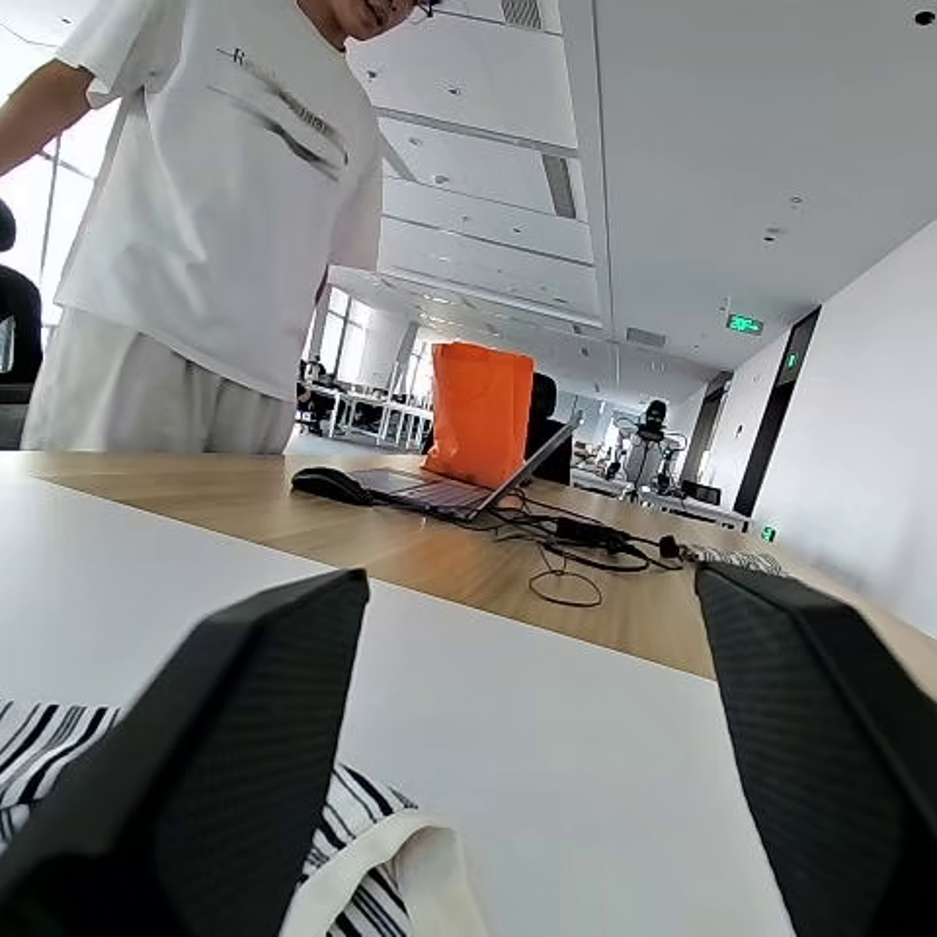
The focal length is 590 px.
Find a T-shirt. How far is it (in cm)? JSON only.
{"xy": [241, 176], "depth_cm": 84.9}
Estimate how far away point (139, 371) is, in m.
0.825
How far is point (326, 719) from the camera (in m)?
0.086
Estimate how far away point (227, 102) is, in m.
0.824
